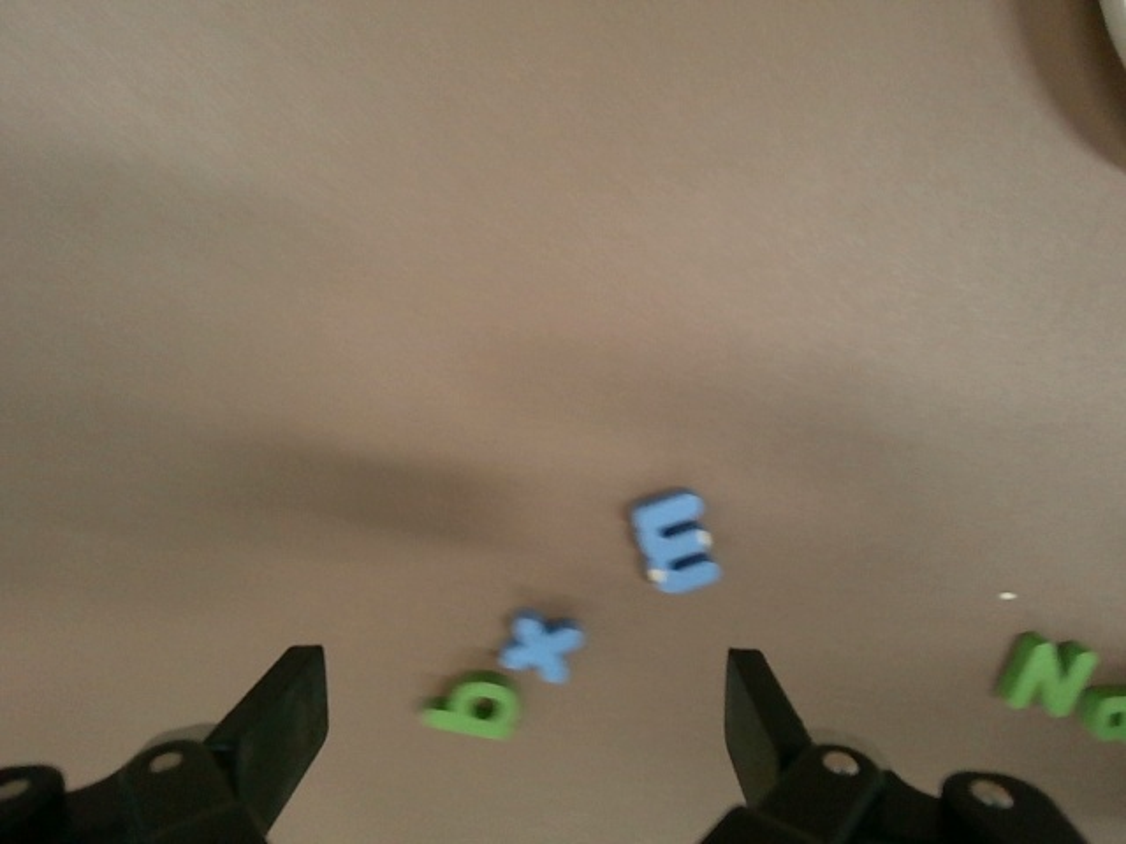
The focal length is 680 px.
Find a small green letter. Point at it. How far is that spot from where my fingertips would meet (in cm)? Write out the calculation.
Where the fingertips would meet: at (525, 687), depth ~ 16.4 cm
Small green letter: at (1045, 669), depth ~ 27.8 cm
Ahead = object depth - fingertip depth = 27.8 - 16.4 = 11.4 cm
Right of the fingertips ~ 20.7 cm
Down from the fingertips ~ 3.7 cm
Total distance = sqrt(ahead**2 + right**2 + down**2) = sqrt(11.4**2 + 20.7**2 + 3.7**2) = 23.9 cm
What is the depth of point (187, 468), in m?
0.229
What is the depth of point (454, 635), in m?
0.255
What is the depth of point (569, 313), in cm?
22.9
